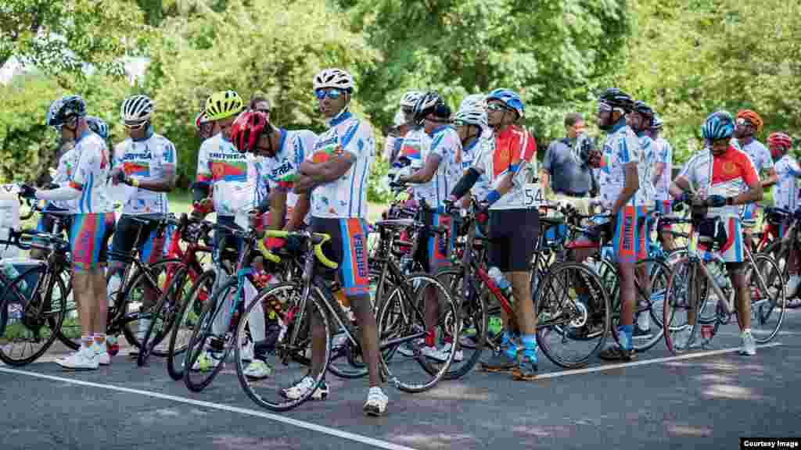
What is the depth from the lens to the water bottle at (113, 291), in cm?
975.0
